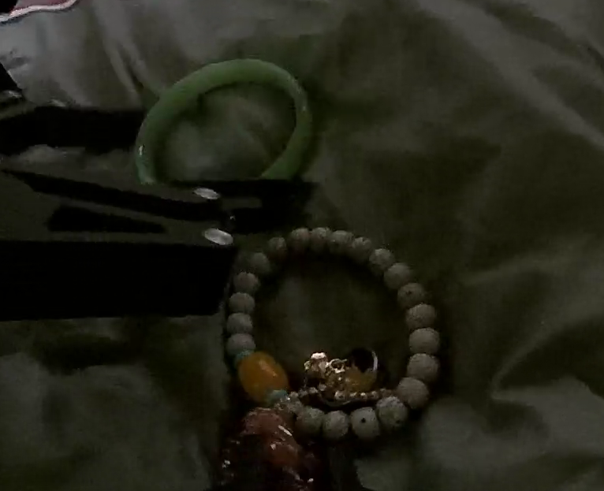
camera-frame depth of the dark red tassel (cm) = 10.6
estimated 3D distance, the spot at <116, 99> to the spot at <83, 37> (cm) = 8.1
